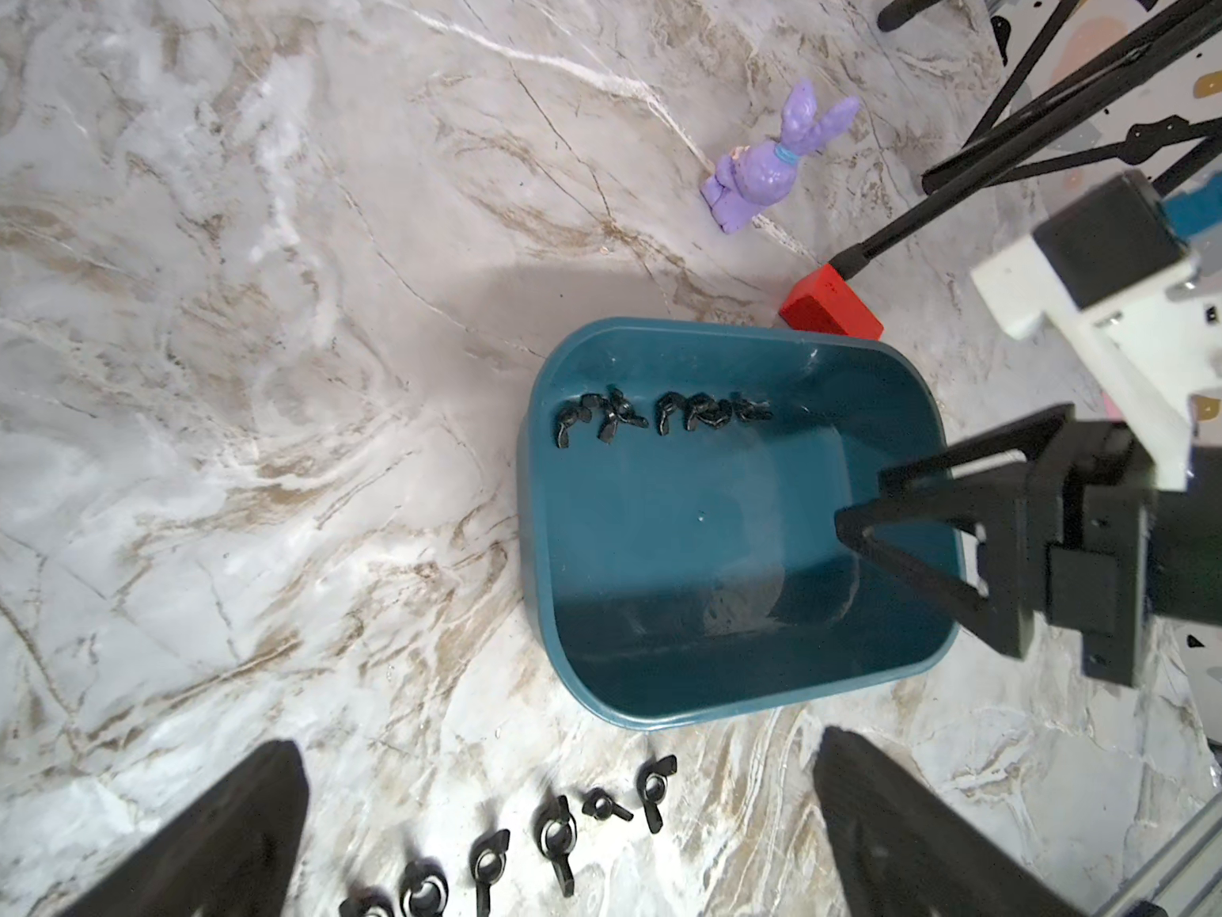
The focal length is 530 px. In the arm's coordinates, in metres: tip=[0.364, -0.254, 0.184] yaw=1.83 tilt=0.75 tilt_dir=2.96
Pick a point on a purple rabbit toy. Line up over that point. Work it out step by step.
Purple rabbit toy: pixel (764, 173)
Spot straight below the gripper: (428, 650)
Error right in the image ≈ 0.167 m
Error up in the image ≈ 0.239 m
Image right, in the arm's axes = (cos(yaw), sin(yaw)) = (cos(1.83), sin(1.83)) = (-0.256, 0.967)
Image up, in the arm's axes = (-sin(yaw), cos(yaw)) = (-0.967, -0.256)
Move = error right · image right + error up · image up = 0.167 · (-0.256, 0.967) + 0.239 · (-0.967, -0.256) = (-0.274, 0.100) m
Goal = tip + move = (0.364, -0.254) + (-0.274, 0.100) = (0.090, -0.154) m
Length of the move = √((-0.274)² + 0.100²) = 0.292 m
Lined up already (within 0.02 m)? 0.292 ≥ 0.02, so no
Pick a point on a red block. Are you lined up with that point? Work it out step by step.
Red block: pixel (830, 302)
Spot straight below the gripper: (428, 650)
Error right in the image ≈ 0.232 m
Error up in the image ≈ 0.187 m
Image right, in the arm's axes = (cos(yaw), sin(yaw)) = (cos(1.83), sin(1.83)) = (-0.256, 0.967)
Image up, in the arm's axes = (-sin(yaw), cos(yaw)) = (-0.967, -0.256)
Move = error right · image right + error up · image up = 0.232 · (-0.256, 0.967) + 0.187 · (-0.967, -0.256) = (-0.240, 0.176) m
Goal = tip + move = (0.364, -0.254) + (-0.240, 0.176) = (0.124, -0.078) m
Length of the move = √((-0.240)² + 0.176²) = 0.298 m
Lined up (within 0.02 m)? 0.298 ≥ 0.02, so no
